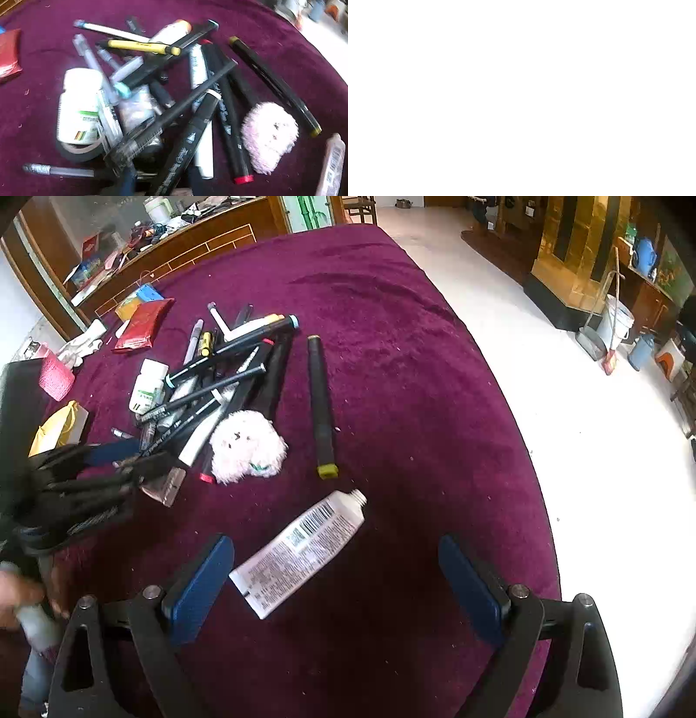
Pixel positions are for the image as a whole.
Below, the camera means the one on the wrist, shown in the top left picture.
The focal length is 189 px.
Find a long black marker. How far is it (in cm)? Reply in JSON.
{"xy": [174, 172], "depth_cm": 12.9}
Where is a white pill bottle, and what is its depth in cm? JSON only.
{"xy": [81, 107], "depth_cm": 14.7}
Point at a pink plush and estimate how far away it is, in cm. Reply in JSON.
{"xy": [269, 136], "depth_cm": 14.0}
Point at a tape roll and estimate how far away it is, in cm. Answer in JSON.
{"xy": [79, 152], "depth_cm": 15.0}
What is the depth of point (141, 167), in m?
0.145
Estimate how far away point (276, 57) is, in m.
0.210
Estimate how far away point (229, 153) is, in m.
0.154
